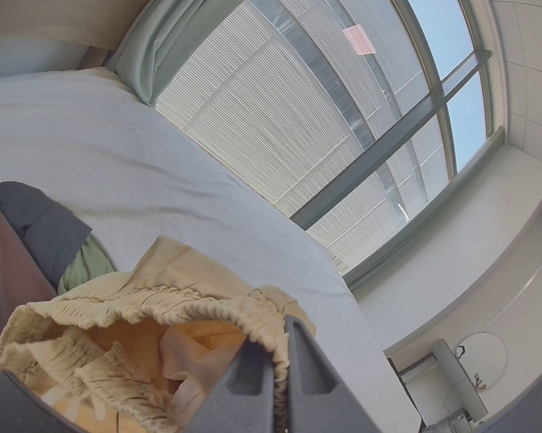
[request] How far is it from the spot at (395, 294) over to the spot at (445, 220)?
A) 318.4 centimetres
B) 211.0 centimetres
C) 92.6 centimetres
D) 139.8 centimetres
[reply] C)
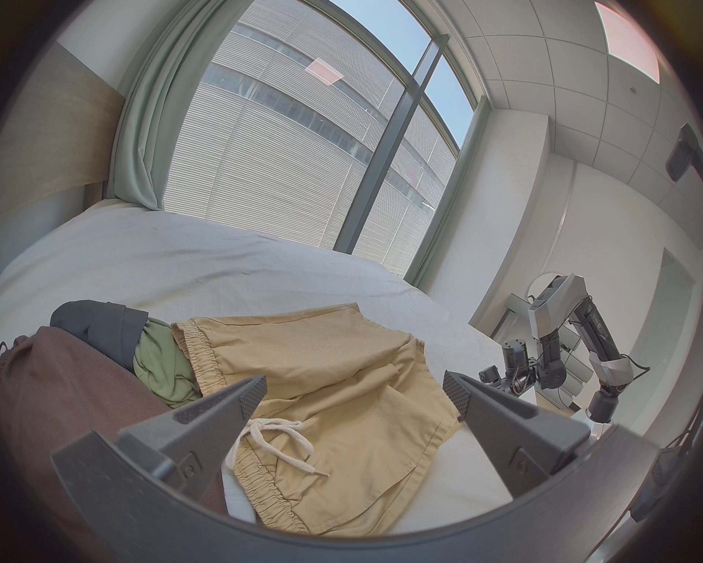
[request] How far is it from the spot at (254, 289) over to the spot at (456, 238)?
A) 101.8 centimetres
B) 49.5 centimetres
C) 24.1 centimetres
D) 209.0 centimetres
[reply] D)
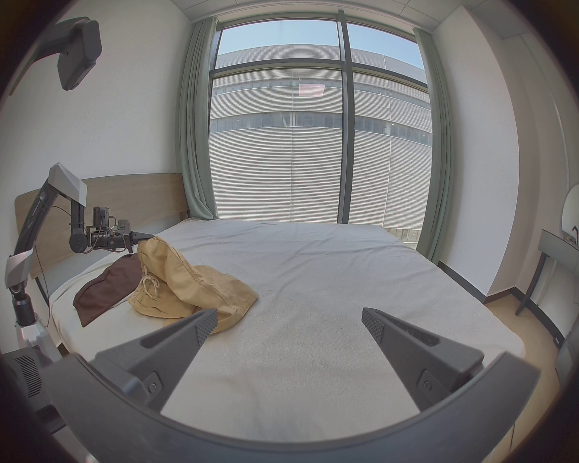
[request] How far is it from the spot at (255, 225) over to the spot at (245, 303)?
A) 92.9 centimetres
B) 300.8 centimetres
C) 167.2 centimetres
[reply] A)
